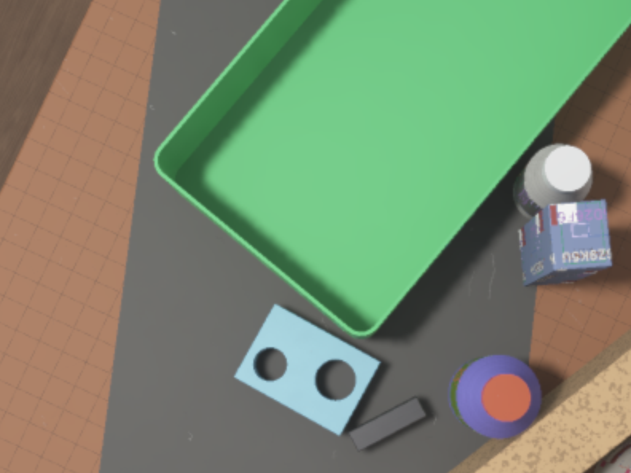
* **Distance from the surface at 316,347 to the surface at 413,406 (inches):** 3.2
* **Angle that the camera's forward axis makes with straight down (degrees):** 7
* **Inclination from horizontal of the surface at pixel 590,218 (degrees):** 0
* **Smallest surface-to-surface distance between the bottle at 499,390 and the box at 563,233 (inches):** 2.2
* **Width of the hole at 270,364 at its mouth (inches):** 1.0
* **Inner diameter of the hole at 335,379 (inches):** 1.2
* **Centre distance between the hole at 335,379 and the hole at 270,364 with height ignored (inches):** 1.9
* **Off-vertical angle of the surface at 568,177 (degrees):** 90
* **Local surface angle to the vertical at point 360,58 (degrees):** 90
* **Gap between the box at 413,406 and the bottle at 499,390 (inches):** 0.8
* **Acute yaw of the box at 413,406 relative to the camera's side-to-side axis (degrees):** 27
